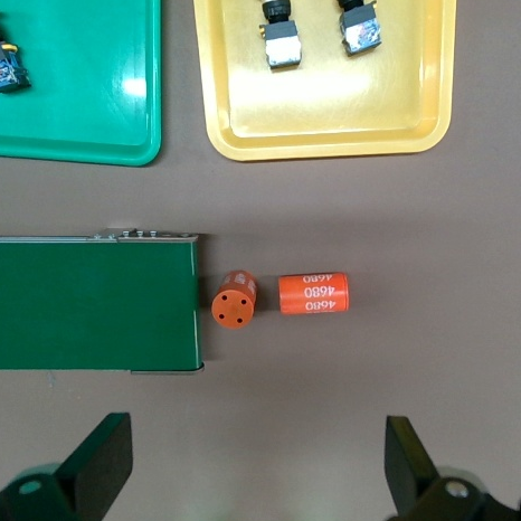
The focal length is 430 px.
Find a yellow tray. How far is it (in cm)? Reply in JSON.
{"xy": [322, 133], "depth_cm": 49.3}
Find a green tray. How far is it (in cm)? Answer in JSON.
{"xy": [65, 133], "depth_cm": 48.6}
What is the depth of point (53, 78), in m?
0.472
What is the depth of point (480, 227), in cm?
52.5
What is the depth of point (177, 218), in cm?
51.6
